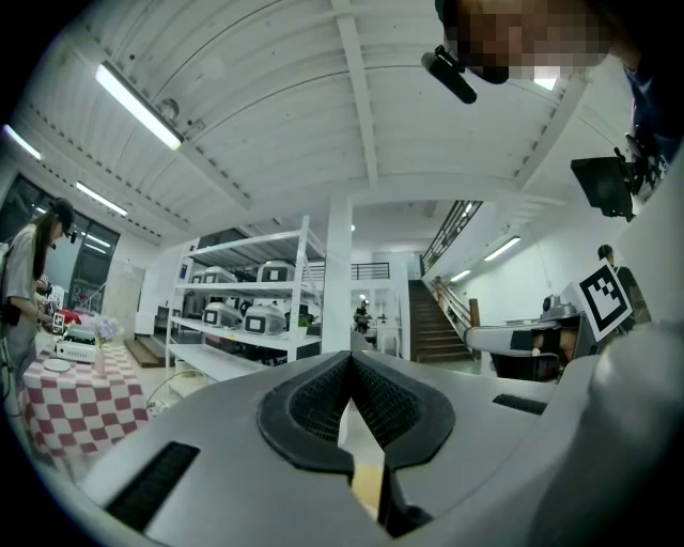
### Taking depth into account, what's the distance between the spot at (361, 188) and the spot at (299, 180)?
roughly 82 centimetres

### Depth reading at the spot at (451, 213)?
roughly 395 centimetres

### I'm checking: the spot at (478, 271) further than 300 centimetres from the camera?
yes

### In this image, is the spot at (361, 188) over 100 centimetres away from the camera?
yes

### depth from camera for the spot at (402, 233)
roughly 677 centimetres

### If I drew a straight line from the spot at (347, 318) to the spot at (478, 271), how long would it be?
roughly 519 centimetres

